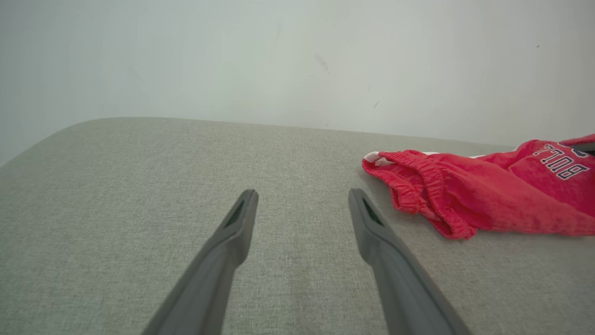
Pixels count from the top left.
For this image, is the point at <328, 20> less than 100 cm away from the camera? Yes
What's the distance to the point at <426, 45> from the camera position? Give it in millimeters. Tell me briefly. In this image, the depth of the point at <426, 45> is roughly 528 mm.
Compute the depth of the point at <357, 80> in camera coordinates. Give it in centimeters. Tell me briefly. Along the camera's viewing axis, the point at <357, 80> is 56.4 cm out.
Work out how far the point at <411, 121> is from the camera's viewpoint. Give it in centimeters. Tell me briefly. From the viewpoint of this photo, the point at <411, 121> is 63.7 cm away.
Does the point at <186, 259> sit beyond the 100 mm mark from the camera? Yes
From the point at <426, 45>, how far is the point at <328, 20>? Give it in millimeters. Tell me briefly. From the point at <426, 45> to the point at <328, 20> it is 242 mm.
